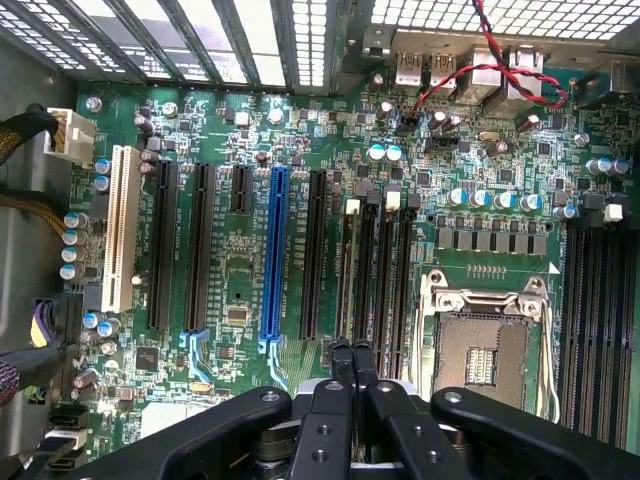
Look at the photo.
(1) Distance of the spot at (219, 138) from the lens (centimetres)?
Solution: I'd estimate 21.6 centimetres.
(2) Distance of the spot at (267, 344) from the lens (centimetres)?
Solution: I'd estimate 20.5 centimetres.
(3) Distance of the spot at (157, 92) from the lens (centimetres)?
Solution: I'd estimate 21.5 centimetres.
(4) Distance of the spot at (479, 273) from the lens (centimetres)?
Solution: I'd estimate 21.6 centimetres.
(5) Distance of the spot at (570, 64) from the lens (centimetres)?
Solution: I'd estimate 20.1 centimetres.
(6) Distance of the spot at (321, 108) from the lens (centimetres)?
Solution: I'd estimate 21.7 centimetres.
